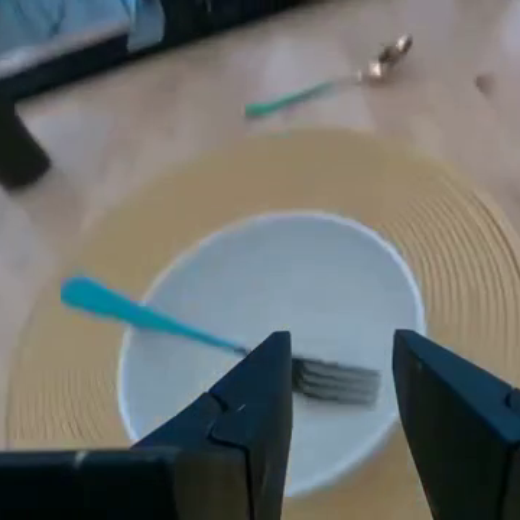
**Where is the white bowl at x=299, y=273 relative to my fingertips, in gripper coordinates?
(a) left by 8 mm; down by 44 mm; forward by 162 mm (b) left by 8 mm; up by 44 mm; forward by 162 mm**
a

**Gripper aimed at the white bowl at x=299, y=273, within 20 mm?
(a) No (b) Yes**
a

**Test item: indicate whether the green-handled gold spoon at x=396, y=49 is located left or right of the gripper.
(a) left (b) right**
b

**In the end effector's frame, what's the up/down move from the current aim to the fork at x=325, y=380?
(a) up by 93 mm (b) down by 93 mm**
b

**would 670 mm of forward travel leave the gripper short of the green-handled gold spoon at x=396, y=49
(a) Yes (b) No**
b

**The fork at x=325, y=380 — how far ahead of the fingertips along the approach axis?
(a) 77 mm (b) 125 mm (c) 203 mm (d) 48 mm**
b

